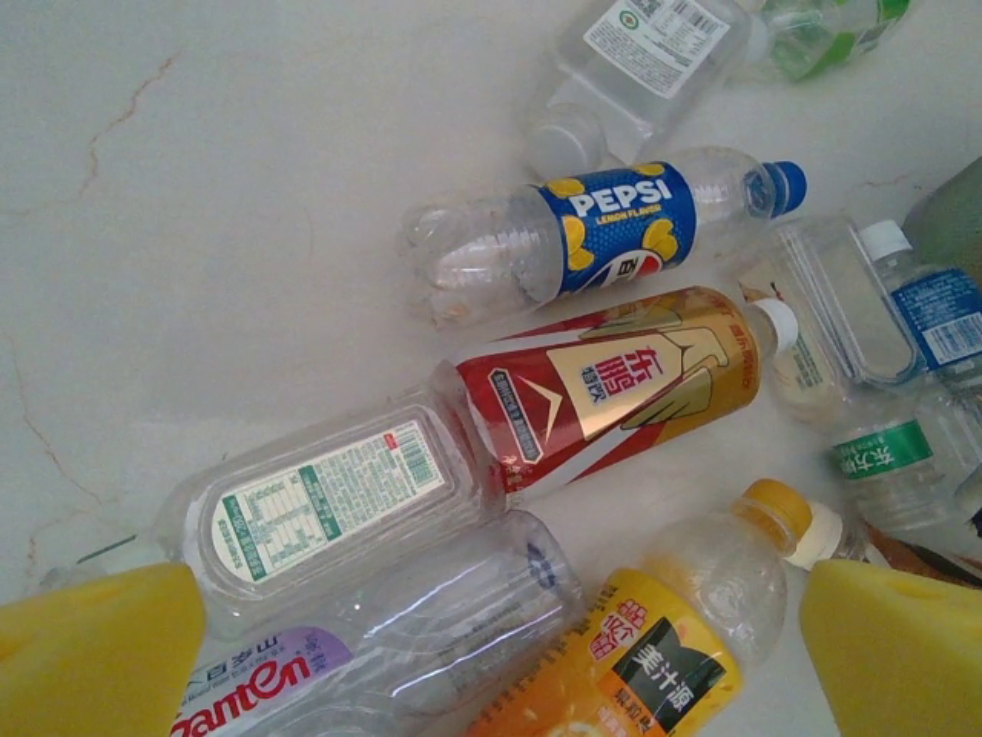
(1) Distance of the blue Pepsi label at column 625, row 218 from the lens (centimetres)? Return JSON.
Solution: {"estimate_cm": 28.0}
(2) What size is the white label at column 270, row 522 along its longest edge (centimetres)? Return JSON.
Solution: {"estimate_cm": 7.8}
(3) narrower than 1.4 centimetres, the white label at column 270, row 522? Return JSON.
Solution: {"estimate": false}
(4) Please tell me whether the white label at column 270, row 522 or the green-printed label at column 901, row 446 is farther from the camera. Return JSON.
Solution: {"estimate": "green-printed label"}
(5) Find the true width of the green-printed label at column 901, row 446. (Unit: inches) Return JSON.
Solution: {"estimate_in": 0.7}
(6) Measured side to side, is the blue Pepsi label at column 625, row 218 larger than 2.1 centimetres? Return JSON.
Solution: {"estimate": true}
